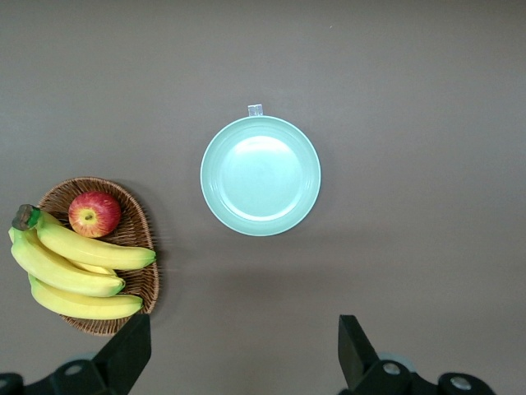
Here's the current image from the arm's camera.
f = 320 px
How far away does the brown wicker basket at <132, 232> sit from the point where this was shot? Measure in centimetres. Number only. 55.2
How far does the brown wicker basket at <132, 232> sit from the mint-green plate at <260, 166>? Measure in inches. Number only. 9.8
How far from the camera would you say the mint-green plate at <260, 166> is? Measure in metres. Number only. 0.541
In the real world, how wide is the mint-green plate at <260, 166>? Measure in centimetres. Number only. 19.6
